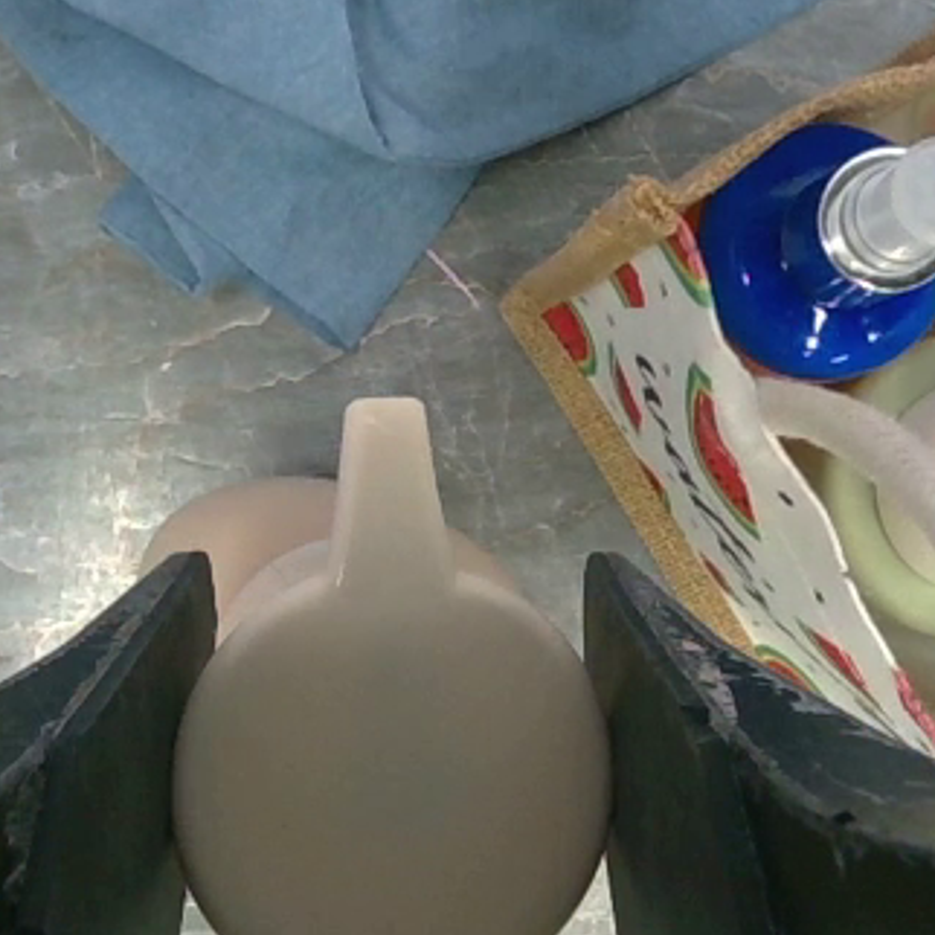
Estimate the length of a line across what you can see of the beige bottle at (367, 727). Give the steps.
Real span ~ 4.6 cm
Endpoints: (179, 844), (545, 618)
Apparent span = sqrt((545 - 179)**2 + (844 - 618)**2) = 430 px
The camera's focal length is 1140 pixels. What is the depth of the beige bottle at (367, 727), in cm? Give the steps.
Distance from the camera = focal length * real span / apparent span = 1140 * 4.6 / 430 = 12.2 cm
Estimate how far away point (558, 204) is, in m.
0.375
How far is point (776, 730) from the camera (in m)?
0.089
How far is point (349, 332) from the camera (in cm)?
35.2
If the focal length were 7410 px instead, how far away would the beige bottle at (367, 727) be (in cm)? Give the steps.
Distance from the camera = focal length * real span / apparent span = 7410 * 4.6 / 430 = 79.3 cm
